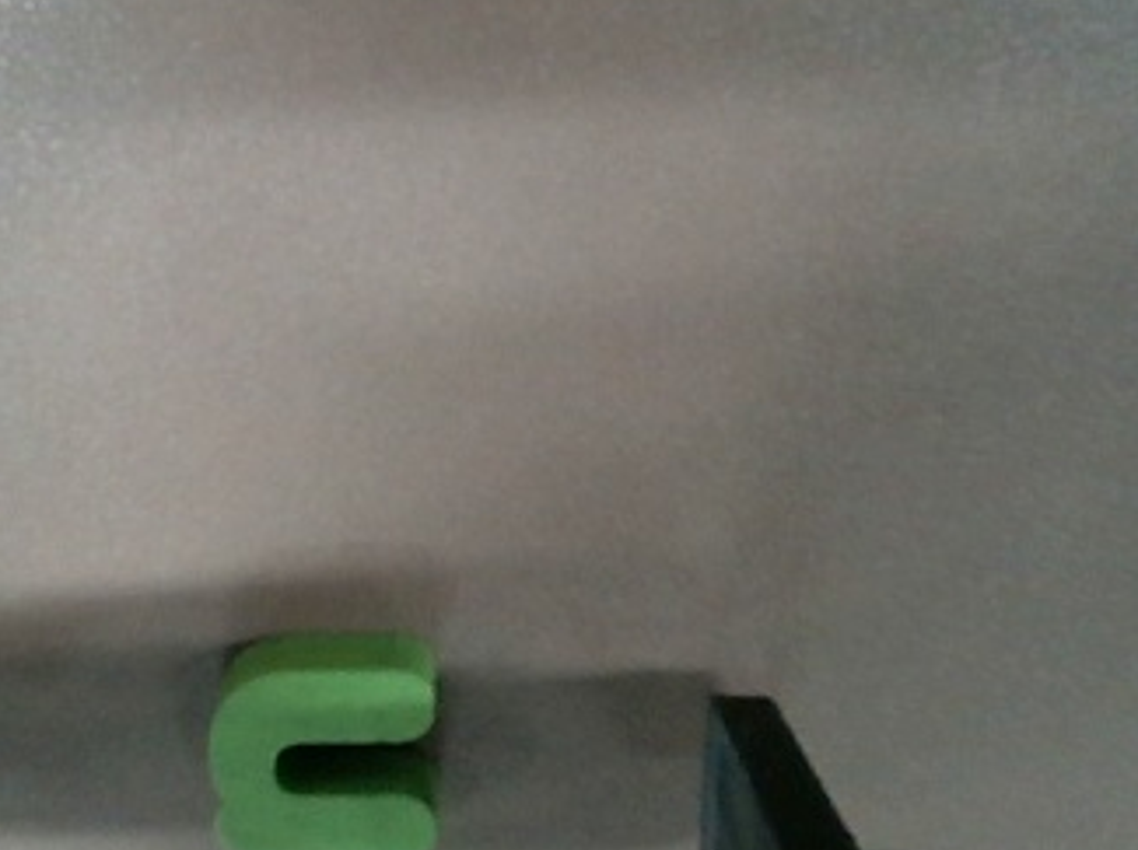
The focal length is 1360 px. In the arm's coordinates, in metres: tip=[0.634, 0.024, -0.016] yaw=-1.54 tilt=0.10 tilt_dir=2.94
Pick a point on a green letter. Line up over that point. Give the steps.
Green letter: pixel (316, 750)
Going straight down, the gripper lands at: (314, 761)
Gap right in the picture ≈ 0.001 m
Gap up in the picture ≈ 0.009 m
Picture right, in the arm's axes = (cos(yaw), sin(yaw)) = (cos(-1.54), sin(-1.54)) = (0.031, -1.000)
Picture up, in the arm's axes = (-sin(yaw), cos(yaw)) = (1.000, 0.031)
Move = gap right * picture right + gap up * picture up = 0.001 * (0.031, -1.000) + 0.009 * (1.000, 0.031) = (0.009, -0.001) m
Target = tip + move = (0.634, 0.024) + (0.009, -0.001) = (0.643, 0.023) m
Distance to move = sqrt(0.009^2 + (-0.001)^2) = 0.009 m
Already lined up (within 0.02 m)? 0.009 < 0.02, so yes
